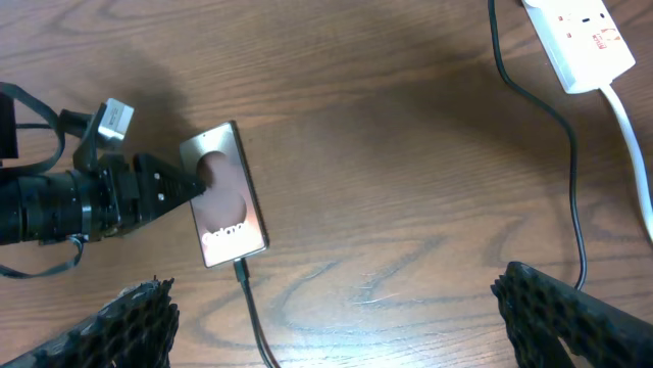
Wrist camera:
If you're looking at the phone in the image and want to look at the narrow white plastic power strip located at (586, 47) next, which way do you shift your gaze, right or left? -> right
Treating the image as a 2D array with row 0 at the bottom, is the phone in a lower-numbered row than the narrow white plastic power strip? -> yes
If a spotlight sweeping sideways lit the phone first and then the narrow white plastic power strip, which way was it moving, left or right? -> right
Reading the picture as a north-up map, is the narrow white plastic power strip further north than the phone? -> yes
